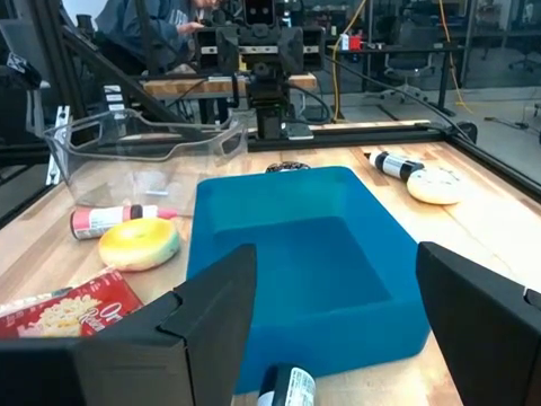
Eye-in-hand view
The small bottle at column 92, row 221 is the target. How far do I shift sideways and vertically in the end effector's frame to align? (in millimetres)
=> It's 270 millimeters left and 121 millimeters down.
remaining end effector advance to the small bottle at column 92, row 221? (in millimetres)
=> 300 millimeters forward.
